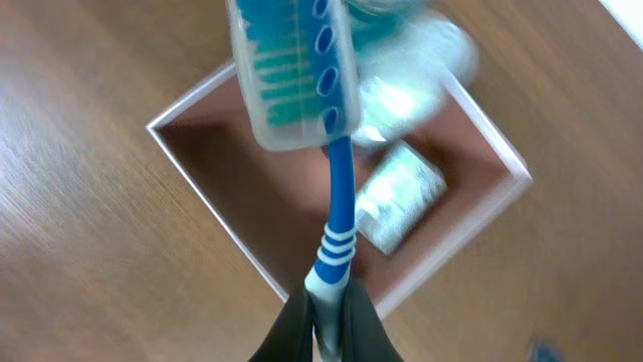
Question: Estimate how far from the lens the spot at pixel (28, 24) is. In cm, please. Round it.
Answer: About 30 cm.

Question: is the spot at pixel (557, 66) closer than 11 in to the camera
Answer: no

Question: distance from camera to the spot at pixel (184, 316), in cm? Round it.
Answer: I'd say 29 cm.

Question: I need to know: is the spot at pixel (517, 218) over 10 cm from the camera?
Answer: yes

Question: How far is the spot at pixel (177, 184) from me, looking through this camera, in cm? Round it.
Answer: The camera is 30 cm from the spot at pixel (177, 184).

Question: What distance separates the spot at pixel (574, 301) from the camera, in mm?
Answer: 329 mm, roughly.

